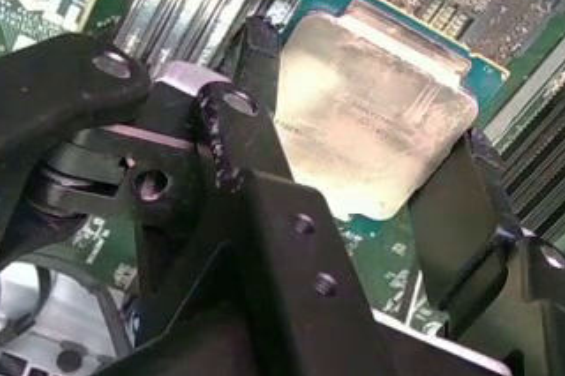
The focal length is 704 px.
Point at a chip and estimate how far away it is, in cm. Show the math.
Position in the image: (378, 95)
Edges: (279, 61), (444, 157)
Apparent size = sqrt((444 - 279)^2 + (157 - 61)^2) = 191 px
Actual size ≈ 4.1 cm
Distance = focal length * actual size / apparent size = 704 * 4.1 / 191 = 15.1 cm
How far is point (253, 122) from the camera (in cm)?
11.1
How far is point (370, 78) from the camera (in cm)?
14.0
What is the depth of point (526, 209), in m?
0.23
